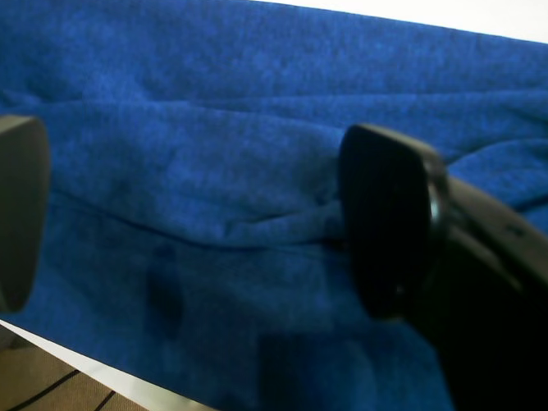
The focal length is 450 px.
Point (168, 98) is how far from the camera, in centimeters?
24.6 cm.

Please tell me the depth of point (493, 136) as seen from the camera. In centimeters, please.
21.1 cm.

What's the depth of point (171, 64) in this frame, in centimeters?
24.5 cm.

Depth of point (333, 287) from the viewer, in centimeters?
22.0 cm.

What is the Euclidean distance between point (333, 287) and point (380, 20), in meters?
0.129 m.

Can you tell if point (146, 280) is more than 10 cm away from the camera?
Yes.

